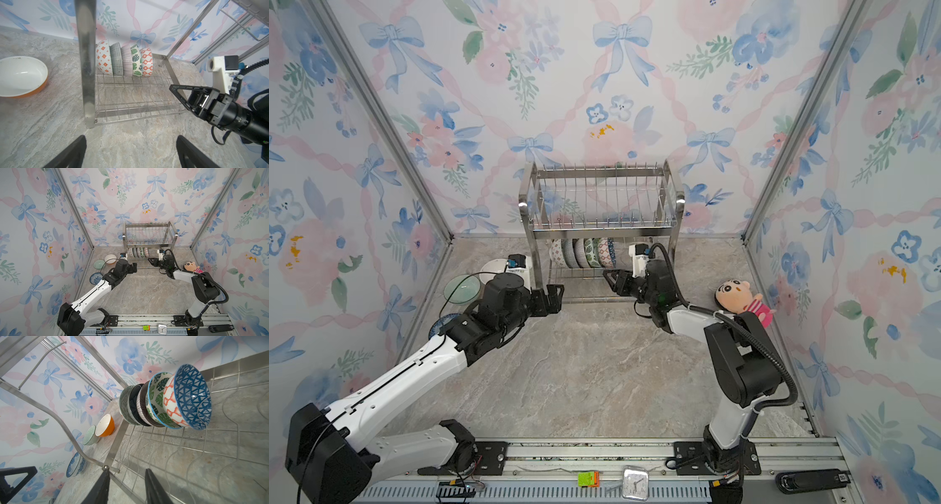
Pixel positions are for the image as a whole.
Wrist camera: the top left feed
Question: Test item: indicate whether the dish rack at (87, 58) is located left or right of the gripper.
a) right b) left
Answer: b

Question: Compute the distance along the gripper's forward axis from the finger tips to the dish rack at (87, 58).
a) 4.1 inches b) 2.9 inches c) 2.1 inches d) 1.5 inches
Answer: b

